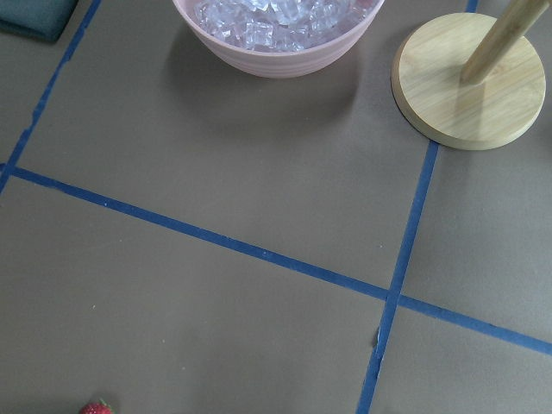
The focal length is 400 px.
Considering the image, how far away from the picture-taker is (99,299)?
1.209 ft

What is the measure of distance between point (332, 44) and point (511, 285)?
10.39 inches

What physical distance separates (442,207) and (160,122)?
0.952 feet

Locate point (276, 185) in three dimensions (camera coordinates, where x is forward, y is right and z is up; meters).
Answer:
(0.388, -0.001, 0.020)

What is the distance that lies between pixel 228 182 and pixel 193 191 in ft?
0.117

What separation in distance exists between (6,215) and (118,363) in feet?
0.609

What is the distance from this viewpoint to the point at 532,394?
1.100 feet

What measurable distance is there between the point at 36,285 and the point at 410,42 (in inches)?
17.22

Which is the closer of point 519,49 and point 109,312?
point 109,312

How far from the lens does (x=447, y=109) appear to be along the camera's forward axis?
387 millimetres

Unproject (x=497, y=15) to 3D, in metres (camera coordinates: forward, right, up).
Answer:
(0.426, 0.236, 0.205)

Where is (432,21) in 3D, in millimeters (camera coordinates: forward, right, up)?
(413, 161, 192)

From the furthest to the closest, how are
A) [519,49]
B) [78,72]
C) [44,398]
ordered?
1. [78,72]
2. [519,49]
3. [44,398]

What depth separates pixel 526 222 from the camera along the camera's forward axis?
370 mm

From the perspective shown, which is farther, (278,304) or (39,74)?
(39,74)

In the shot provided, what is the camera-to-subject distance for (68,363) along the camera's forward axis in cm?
35.6

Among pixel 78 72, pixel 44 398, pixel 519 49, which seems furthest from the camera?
pixel 78 72

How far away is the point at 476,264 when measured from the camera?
1.190 ft

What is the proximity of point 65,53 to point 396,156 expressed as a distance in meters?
0.370

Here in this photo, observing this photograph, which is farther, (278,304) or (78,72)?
(78,72)

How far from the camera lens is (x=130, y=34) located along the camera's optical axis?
1.434 feet

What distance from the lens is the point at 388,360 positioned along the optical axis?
347 millimetres

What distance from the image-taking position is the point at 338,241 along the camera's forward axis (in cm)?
37.3
